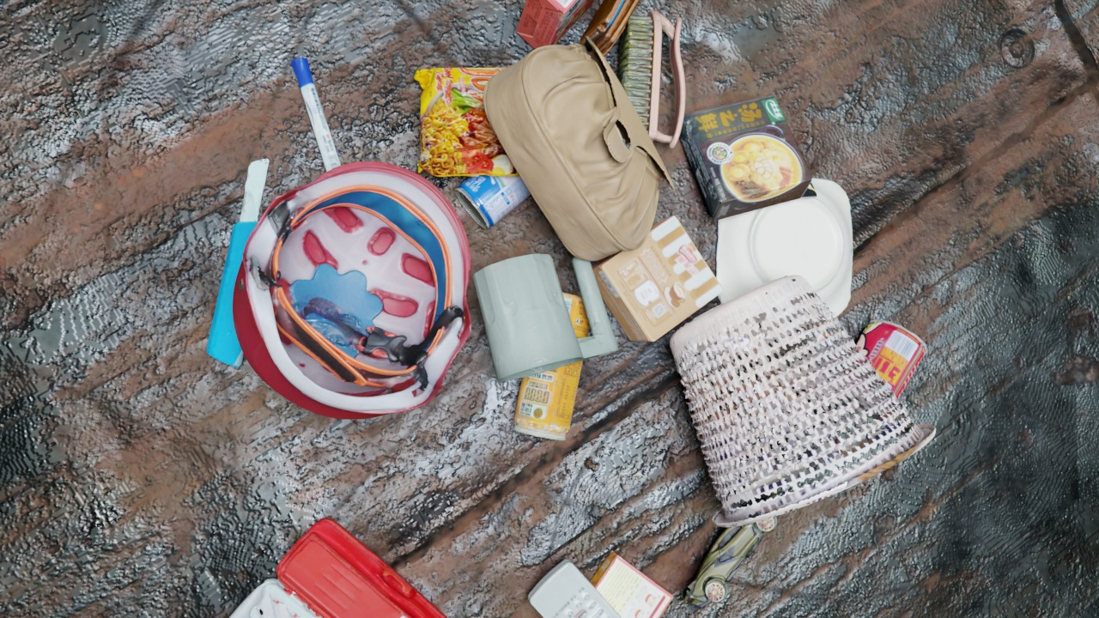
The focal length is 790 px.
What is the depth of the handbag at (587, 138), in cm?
73.8
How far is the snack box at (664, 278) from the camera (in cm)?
81.7
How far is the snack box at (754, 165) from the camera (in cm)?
84.2
